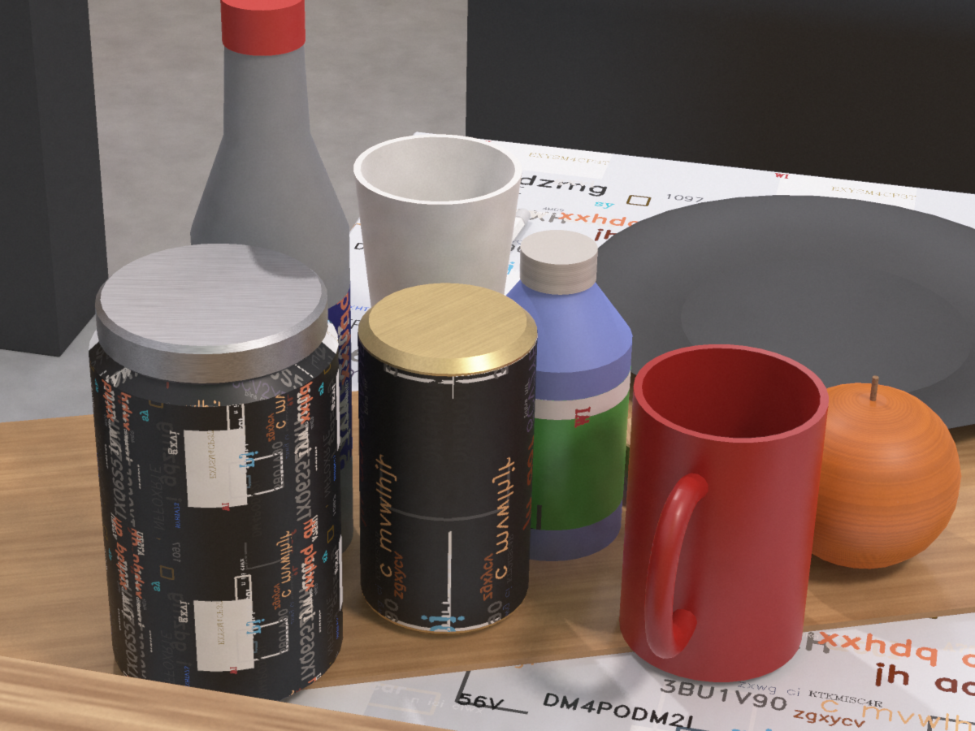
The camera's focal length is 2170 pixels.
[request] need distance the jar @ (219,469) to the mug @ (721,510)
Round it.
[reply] 18 cm
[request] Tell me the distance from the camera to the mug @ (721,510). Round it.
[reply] 77 cm
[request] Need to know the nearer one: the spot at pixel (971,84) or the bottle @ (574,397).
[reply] the bottle @ (574,397)
